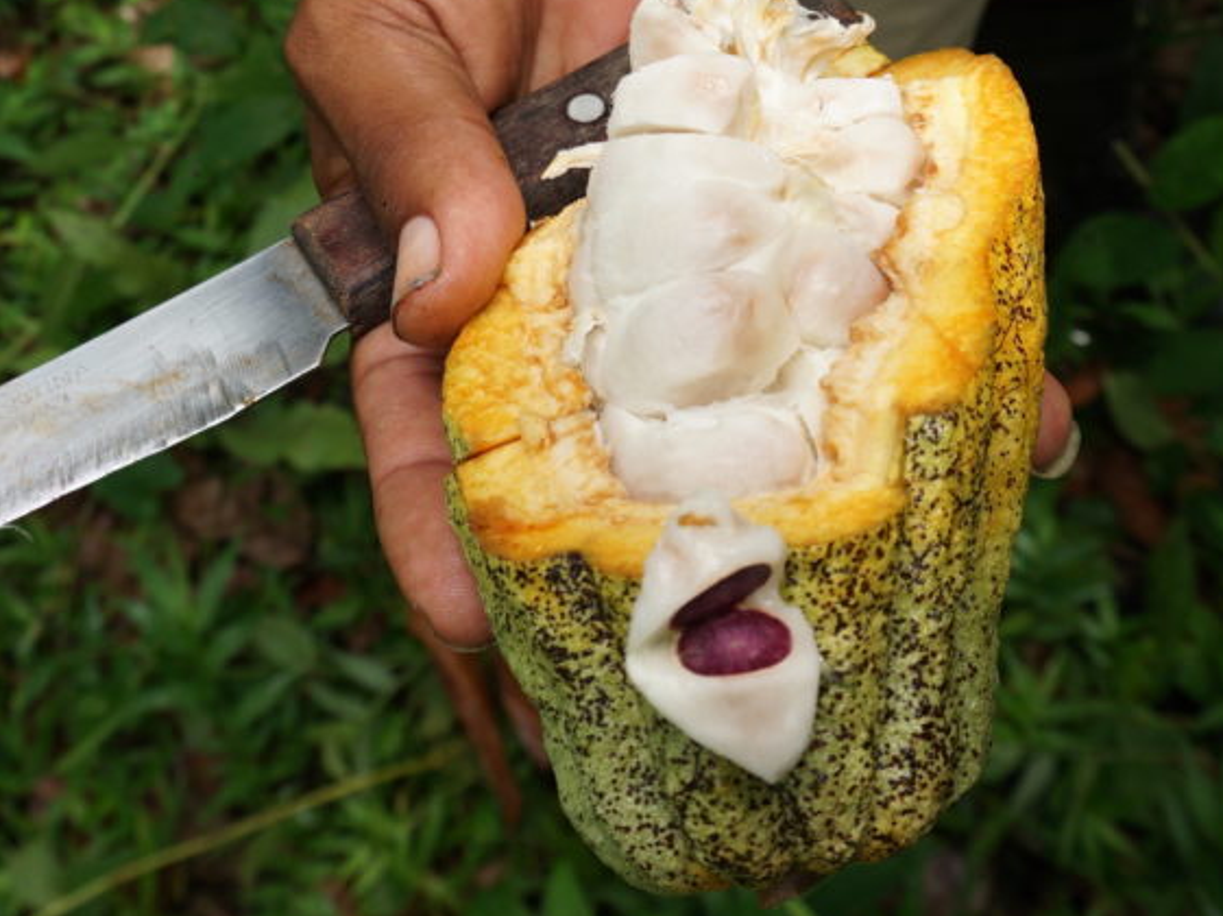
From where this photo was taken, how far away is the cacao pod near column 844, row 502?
379 millimeters
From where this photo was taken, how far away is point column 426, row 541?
450 millimeters
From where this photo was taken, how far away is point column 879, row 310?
406 millimeters
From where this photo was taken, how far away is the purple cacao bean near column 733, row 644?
372 millimeters
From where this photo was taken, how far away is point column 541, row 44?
512 millimeters
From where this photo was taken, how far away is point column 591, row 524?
387 millimeters
